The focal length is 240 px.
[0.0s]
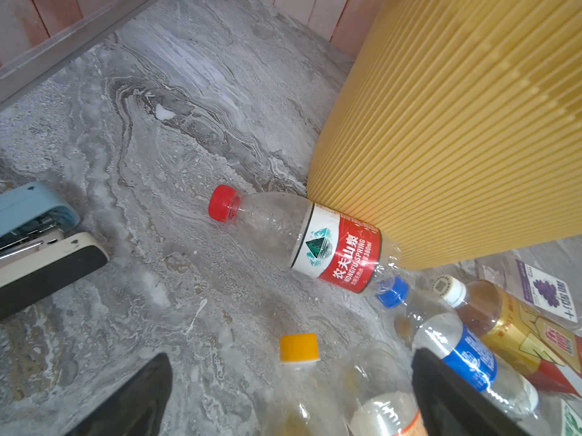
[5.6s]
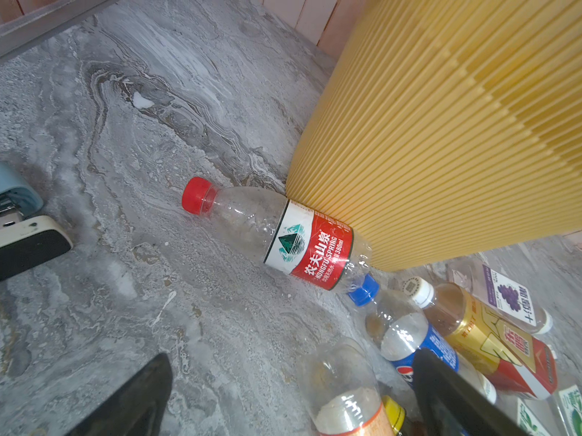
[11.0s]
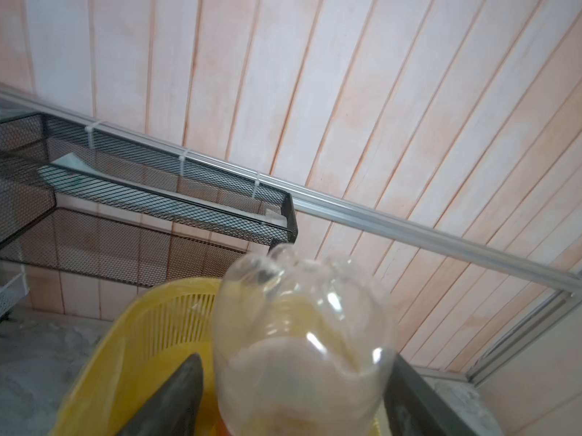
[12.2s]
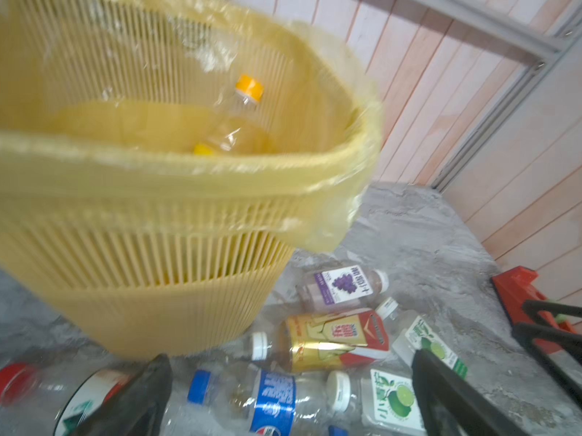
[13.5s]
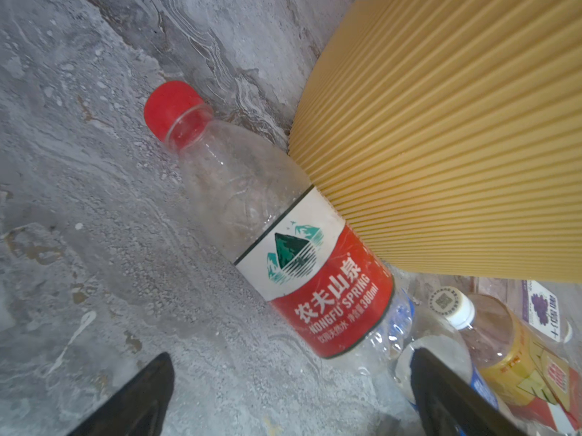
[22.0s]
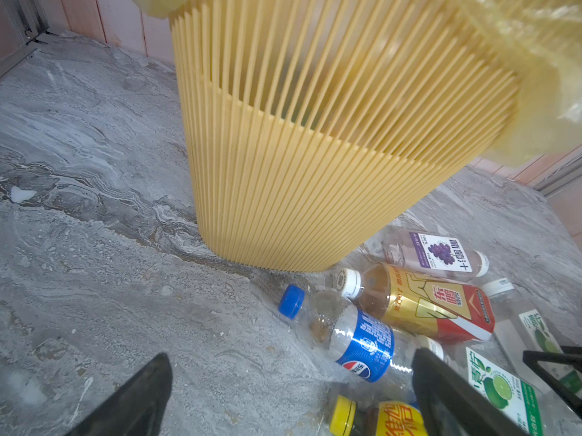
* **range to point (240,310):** 10.4 inches
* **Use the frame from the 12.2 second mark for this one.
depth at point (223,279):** 7.0 inches
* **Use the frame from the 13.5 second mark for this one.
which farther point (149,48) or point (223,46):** point (223,46)
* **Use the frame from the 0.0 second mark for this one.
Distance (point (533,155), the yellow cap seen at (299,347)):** 7.1 inches
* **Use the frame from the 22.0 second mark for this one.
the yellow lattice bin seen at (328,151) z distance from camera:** 5.5 inches
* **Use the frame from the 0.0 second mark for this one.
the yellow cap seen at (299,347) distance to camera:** 7.2 inches
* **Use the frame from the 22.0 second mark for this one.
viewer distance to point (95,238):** 10.2 inches
